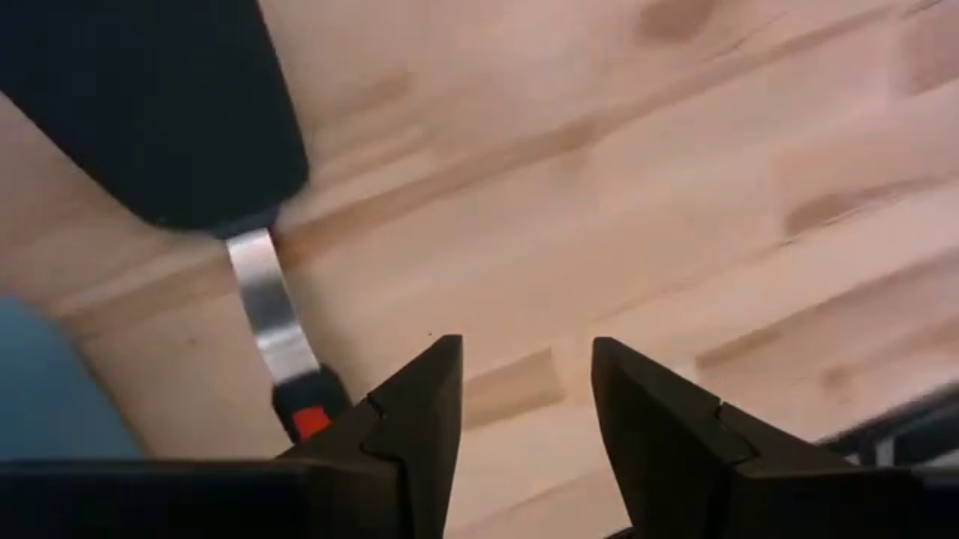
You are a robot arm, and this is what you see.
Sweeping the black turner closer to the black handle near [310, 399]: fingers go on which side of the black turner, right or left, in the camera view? left
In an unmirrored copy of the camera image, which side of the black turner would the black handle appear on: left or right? right
